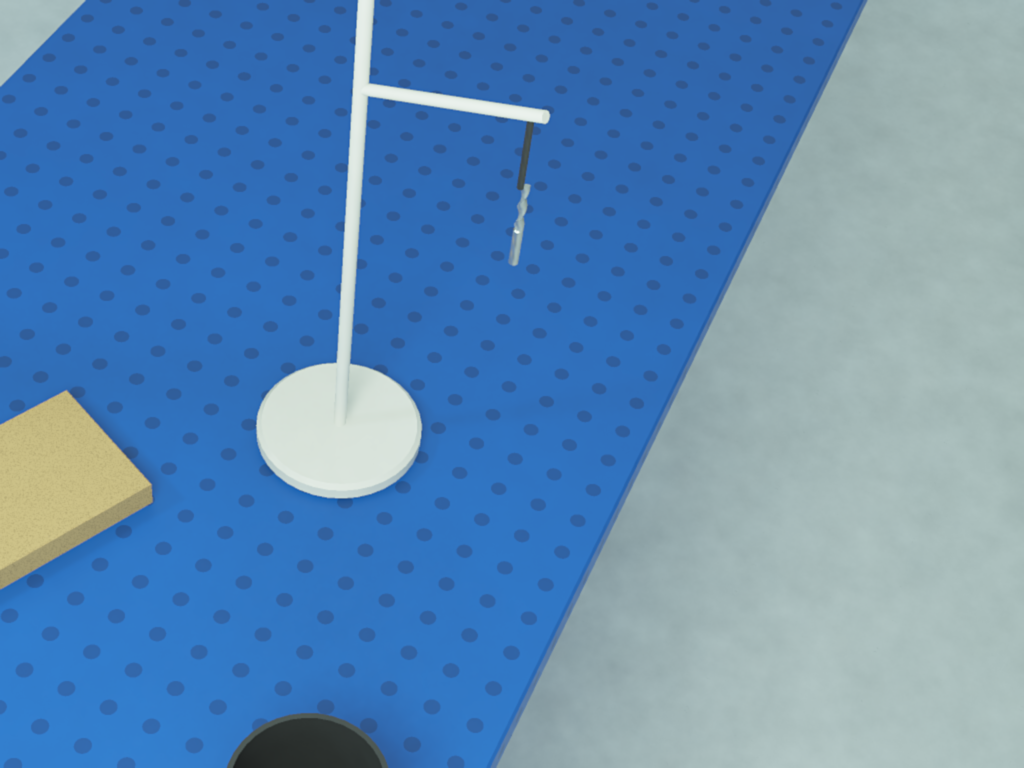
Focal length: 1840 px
nearest pick (the point at 570,9, the point at 487,507)	the point at 487,507
direct distance the point at 367,456–the point at 570,9	20.5 in
range to the point at 367,456	46.6 in
depth reading for the point at 377,477	46.3 in
sensor-to-point at 455,704 distance	42.9 in
depth reading for the point at 366,760	38.2 in
the point at 475,156 camera depth	55.2 in
distance the point at 487,507 to the point at 475,156	13.1 in
